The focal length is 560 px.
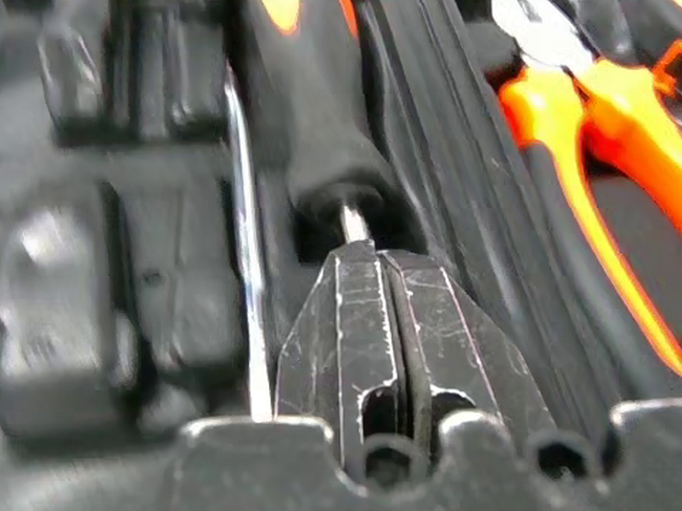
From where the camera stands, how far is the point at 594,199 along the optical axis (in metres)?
0.130

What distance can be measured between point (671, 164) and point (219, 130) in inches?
4.21

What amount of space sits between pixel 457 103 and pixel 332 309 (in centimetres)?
7.5

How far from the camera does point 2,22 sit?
154mm

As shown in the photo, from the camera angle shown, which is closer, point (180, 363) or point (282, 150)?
point (180, 363)

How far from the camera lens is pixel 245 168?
0.392ft

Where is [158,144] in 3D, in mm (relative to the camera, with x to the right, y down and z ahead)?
(-45, -28, 138)

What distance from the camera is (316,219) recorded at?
114 millimetres

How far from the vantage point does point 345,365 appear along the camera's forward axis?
0.214ft

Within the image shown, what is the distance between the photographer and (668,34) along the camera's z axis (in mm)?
152

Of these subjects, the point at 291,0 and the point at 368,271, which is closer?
the point at 368,271

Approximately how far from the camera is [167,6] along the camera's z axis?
0.155 meters

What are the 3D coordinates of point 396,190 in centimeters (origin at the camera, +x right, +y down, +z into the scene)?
(1.2, -1.4, 11.6)

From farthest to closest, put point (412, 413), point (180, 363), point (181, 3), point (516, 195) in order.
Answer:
point (181, 3) > point (516, 195) > point (180, 363) > point (412, 413)

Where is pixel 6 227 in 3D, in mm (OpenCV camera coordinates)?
(-75, -6, 125)

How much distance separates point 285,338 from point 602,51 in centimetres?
12.2

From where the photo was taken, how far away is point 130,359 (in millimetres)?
96

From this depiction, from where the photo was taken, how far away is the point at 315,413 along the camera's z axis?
0.062 m

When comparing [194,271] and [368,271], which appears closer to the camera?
[368,271]

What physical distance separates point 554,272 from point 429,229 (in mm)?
25

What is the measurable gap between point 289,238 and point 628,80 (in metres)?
0.095

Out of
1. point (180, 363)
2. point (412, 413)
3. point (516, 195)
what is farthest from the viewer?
point (516, 195)
